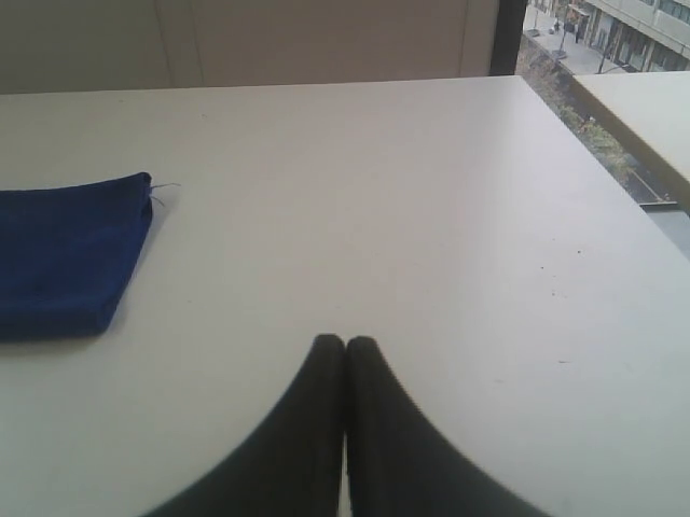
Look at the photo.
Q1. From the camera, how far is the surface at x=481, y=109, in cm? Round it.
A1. approx. 63 cm

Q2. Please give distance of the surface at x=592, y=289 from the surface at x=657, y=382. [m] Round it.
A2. approx. 0.08 m

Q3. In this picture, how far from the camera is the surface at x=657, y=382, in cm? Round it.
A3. approx. 30 cm

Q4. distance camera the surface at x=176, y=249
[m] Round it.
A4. approx. 0.42 m

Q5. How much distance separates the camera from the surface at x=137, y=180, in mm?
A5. approx. 458 mm

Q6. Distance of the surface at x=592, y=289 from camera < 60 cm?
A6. yes

